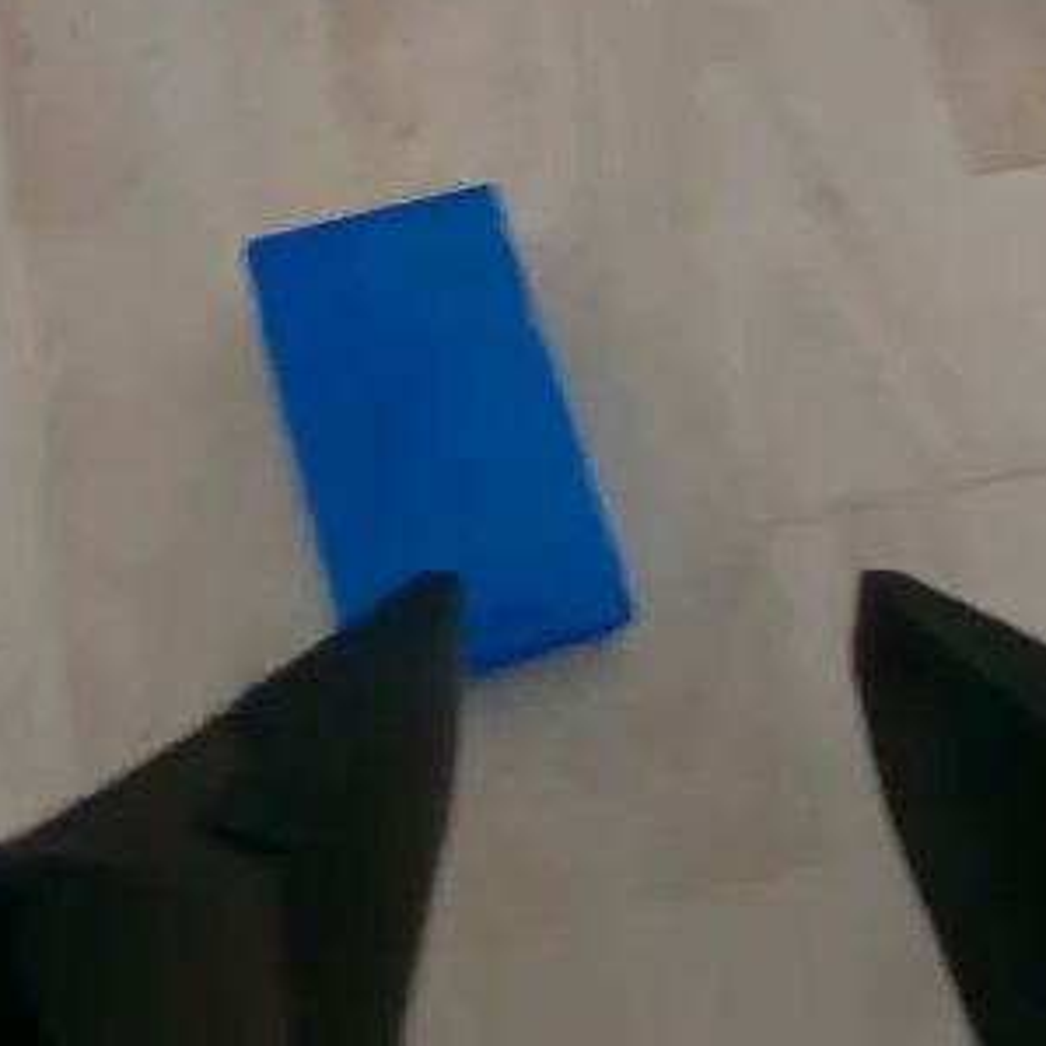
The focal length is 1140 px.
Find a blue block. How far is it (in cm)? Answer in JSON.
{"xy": [439, 446], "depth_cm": 14.1}
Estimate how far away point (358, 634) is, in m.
0.090
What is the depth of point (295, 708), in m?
0.075
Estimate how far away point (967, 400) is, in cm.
16.1
